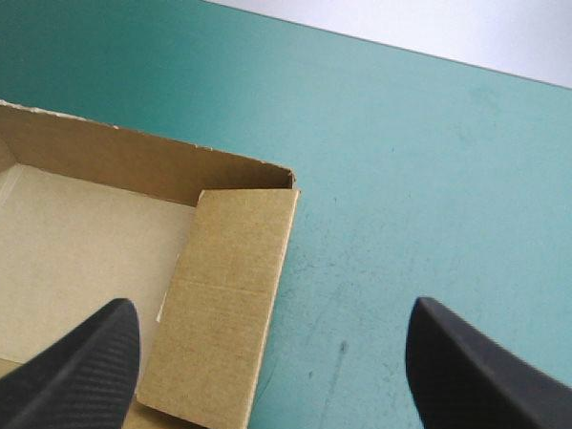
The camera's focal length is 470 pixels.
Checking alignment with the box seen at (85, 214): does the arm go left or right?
left

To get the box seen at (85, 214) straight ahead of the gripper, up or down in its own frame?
down

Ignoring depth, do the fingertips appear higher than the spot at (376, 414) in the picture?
yes

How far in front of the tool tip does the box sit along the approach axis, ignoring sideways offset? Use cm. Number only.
32

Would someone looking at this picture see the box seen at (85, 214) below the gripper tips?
no

